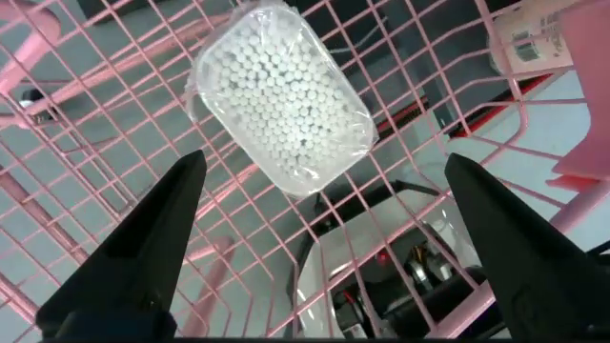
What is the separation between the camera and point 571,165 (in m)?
0.159

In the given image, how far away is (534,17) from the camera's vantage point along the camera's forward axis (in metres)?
0.267

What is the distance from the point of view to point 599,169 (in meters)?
0.145

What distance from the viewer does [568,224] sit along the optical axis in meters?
0.147

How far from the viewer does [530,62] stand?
285 millimetres

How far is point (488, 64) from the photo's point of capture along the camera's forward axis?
332 millimetres
